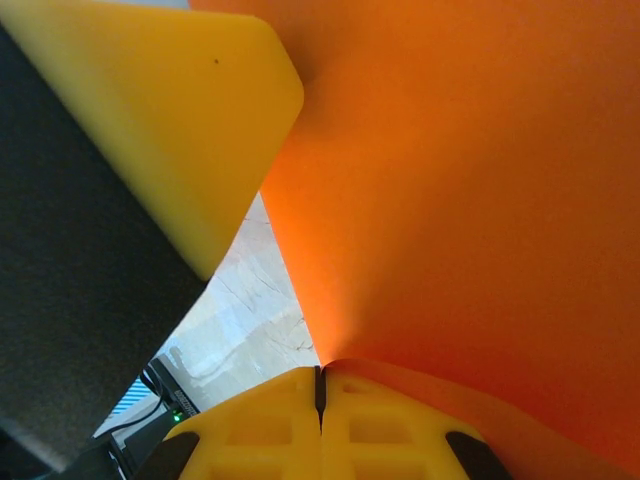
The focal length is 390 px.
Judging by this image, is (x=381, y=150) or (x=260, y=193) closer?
(x=381, y=150)

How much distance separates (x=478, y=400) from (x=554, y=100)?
0.167ft

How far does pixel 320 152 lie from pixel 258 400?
0.049 metres

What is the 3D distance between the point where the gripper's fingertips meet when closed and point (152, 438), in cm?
36.4

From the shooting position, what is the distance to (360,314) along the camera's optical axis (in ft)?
0.288

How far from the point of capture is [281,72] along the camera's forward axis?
64mm

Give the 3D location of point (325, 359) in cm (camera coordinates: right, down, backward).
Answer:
(0.3, 3.2, -10.8)

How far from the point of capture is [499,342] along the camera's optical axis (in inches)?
2.53

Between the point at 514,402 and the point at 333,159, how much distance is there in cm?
5.4

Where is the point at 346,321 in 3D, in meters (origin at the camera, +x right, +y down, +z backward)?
(0.007, 0.019, -0.093)

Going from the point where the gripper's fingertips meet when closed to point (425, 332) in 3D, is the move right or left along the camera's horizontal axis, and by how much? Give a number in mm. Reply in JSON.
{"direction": "right", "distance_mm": 20}

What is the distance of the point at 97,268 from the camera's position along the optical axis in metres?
0.044

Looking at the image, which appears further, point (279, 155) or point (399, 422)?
point (279, 155)

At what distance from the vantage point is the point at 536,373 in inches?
2.41

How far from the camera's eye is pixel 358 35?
62 millimetres

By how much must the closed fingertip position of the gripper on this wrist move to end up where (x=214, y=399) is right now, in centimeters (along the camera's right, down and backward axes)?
(-7.8, 8.6, -20.6)

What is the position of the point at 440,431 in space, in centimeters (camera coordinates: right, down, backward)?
(2.0, 3.0, -6.3)

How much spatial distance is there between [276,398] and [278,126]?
0.050 meters

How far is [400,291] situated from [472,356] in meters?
0.017

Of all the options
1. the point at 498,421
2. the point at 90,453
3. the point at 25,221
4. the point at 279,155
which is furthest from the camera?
the point at 90,453

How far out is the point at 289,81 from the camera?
66 mm

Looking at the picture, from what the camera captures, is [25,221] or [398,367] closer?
[25,221]

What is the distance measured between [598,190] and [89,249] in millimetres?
59

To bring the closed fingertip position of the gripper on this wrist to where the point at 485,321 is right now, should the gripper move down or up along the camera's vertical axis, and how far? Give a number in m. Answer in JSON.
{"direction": "up", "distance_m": 0.022}

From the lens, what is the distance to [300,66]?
73mm

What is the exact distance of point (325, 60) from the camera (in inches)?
2.69

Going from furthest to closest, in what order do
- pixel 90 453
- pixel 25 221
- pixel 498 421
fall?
pixel 90 453
pixel 498 421
pixel 25 221
